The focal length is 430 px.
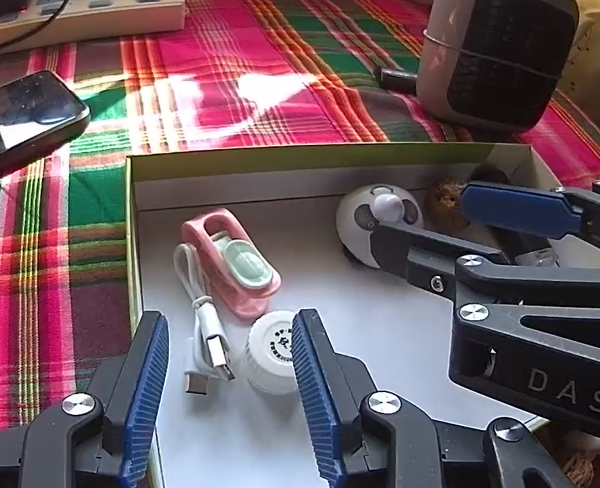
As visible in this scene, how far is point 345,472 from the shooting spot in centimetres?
6.9

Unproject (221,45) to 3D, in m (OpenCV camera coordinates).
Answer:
(-0.059, -0.157, 0.306)

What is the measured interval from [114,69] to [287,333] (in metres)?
0.23

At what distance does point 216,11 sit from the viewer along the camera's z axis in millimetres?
350

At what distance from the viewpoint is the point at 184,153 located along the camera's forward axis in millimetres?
171

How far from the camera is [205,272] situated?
164mm

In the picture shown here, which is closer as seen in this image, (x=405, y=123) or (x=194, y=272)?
(x=194, y=272)

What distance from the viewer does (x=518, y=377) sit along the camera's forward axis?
3.28 inches

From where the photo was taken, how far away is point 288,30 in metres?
0.35

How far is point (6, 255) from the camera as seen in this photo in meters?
0.16

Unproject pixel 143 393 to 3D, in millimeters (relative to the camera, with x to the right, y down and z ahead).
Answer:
(-33, 33, 83)

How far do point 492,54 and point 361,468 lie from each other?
269 mm

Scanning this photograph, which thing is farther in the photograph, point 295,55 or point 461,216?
point 295,55

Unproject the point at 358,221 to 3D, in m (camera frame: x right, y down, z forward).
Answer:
(0.027, -0.010, 0.193)

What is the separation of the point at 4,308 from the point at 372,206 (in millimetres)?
170

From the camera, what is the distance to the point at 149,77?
10.15 inches

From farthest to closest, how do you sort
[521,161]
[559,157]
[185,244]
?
1. [559,157]
2. [521,161]
3. [185,244]

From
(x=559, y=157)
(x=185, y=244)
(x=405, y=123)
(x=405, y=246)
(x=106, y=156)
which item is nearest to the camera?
(x=405, y=246)

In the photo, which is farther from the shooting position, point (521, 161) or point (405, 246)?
point (521, 161)

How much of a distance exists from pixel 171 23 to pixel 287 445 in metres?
0.32

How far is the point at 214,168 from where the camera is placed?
18.3 centimetres

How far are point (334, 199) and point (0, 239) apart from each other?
0.17 meters

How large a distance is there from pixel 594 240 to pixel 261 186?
15.4cm
